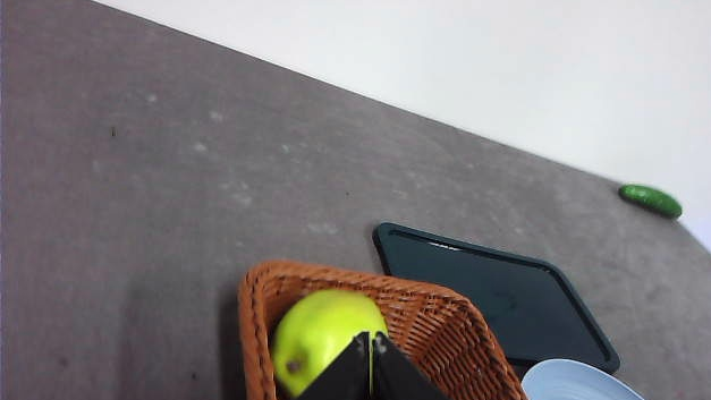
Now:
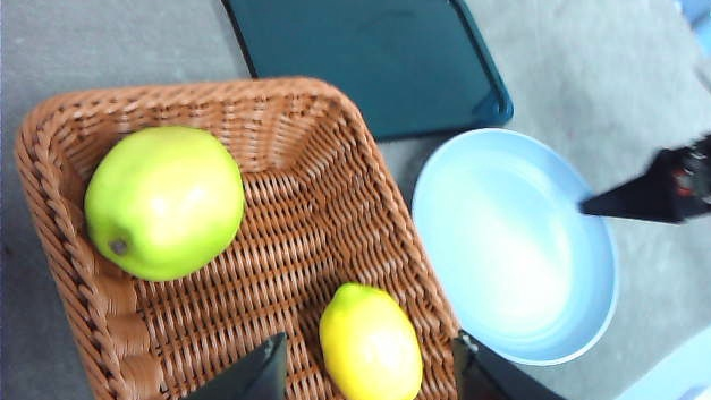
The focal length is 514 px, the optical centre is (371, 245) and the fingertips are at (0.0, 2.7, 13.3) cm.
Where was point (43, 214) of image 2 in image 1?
[250, 329]
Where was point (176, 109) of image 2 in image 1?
[345, 287]
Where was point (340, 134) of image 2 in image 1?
[466, 332]
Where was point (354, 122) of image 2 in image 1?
[479, 322]
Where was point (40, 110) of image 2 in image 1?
[261, 264]
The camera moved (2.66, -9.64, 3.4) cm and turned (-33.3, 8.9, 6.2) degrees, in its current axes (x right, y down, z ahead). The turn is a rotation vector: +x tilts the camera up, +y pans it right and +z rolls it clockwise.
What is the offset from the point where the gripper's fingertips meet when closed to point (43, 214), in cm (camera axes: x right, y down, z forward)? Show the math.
In image 1: (250, 329)
Lens distortion: small
With the camera's turn undone = (250, 329) rotated by (33.3, -8.9, -6.2) degrees = (141, 32)
Disparity in y = 32 − 214 = -182 px
Pixels from centre = 32 − 245 = -213 px
Depth = (focal length × move down − pixels from centre × move ahead) ÷ disparity = (514 × (-9.64) − (-213) × 3.4) ÷ (-182) = (-4954.96 − (-724.2)) ÷ (-182) = -4230.76 ÷ (-182) = 23.2 cm
Right of the camera = (x − centre x) × depth ÷ focal length = (43 − 371) × 23.2 ÷ 514 = -14.8 cm
Down from the camera = (y − centre y) × depth ÷ focal length = (214 − 245) × 23.2 ÷ 514 = -1.4 cm
Offset = (right, down, depth) − fingertips = (-14.8, -1.4, 23.2) − (0.0, 2.7, 13.3) = (-14.8, -4.1, 9.9) cm
Would closing now pinch that exact spot? no
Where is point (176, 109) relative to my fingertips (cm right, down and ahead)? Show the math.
In image 1: (345, 287)
Lens distortion: small
With the camera's turn undone = (345, 287) rotated by (33.3, -8.9, -6.2) degrees = (239, -30)
Disparity in y = -30 − 109 = -139 px
Pixels from centre = -30 − 245 = -275 px
Depth = (focal length × move down − pixels from centre × move ahead) ÷ disparity = (514 × (-9.64) − (-275) × 3.4) ÷ (-139) = (-4954.96 − (-935)) ÷ (-139) = -4019.96 ÷ (-139) = 28.9 cm
Right of the camera = (x − centre x) × depth ÷ focal length = (176 − 371) × 28.9 ÷ 514 = -11.0 cm
Down from the camera = (y − centre y) × depth ÷ focal length = (109 − 245) × 28.9 ÷ 514 = -7.6 cm
Offset = (right, down, depth) − fingertips = (-11.0, -7.6, 28.9) − (0.0, 2.7, 13.3) = (-11.0, -10.3, 15.6) cm
Would closing now pinch that exact spot? no
